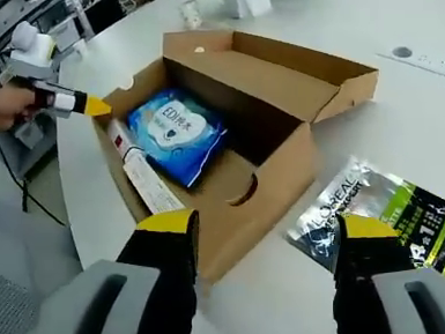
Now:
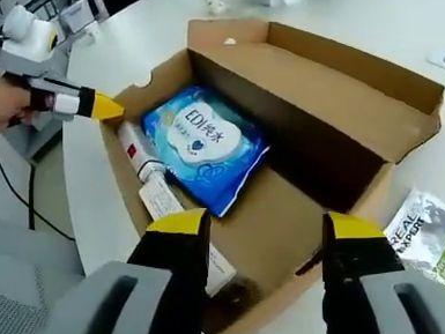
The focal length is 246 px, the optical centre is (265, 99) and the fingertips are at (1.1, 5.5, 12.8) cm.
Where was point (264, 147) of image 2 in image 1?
[223, 130]
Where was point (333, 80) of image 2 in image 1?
[283, 74]
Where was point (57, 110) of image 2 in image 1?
[56, 107]
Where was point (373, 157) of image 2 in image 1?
[293, 120]
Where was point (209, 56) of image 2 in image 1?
[181, 61]
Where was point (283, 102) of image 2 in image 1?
[238, 92]
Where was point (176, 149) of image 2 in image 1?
[154, 138]
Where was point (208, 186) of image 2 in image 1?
[179, 164]
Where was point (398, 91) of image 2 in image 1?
[330, 76]
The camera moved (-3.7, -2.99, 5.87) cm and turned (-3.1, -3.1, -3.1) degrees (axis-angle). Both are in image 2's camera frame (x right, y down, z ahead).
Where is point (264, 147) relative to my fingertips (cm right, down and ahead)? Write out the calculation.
Match in image 1: (223, 130)
Lens distortion: small
Without the rotation = (223, 130) rotated by (3.1, 3.1, 3.1) degrees = (236, 114)
Disparity in y = 114 - 147 = -33 px
Pixels from centre = 114 - 99 = 15 px
Depth = (focal length * move down - pixels from centre * move ahead) / disparity = (246 * (-2.99) - 15 * 5.87) / (-33) = (-735.54 - 88.05) / (-33) = -823.59 / (-33) = 25.0 cm
Right of the camera = (x - centre x) * depth / focal length = (264 - 265) * 25.0 / 246 = -0.1 cm
Down from the camera = (y - centre y) * depth / focal length = (147 - 99) * 25.0 / 246 = 4.9 cm
Offset = (right, down, depth) - fingertips = (-0.1, 4.9, 25.0) - (1.1, 5.5, 12.8) = (-1.2, -0.6, 12.2) cm
Would closing now pinch that exact spot? no
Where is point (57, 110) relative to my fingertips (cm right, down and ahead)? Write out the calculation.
Match in image 1: (56, 107)
Lens distortion: too large to triangulate
Depth by eye: about 19.7 cm
Right of the camera: about -23.0 cm
Down from the camera: about 1.2 cm
Offset = (right, down, depth) - fingertips = (-23.0, 1.2, 19.7) - (1.1, 5.5, 12.8) = (-24.1, -4.3, 6.9) cm
Would closing now pinch that exact spot? no
